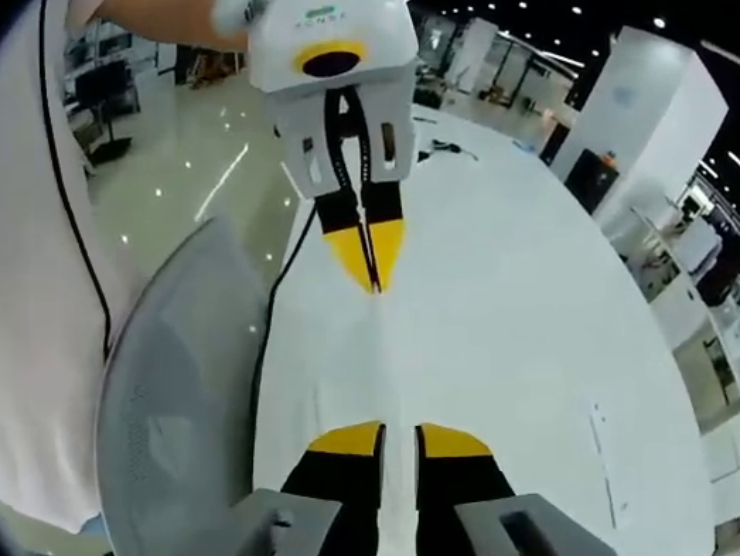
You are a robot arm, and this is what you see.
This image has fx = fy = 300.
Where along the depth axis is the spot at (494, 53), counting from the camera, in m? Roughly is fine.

4.46 m.

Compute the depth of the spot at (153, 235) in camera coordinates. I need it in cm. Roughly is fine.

179 cm.

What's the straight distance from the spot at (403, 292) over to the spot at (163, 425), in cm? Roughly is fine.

42 cm.

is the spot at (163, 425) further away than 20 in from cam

No.

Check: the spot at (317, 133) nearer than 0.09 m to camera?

No.

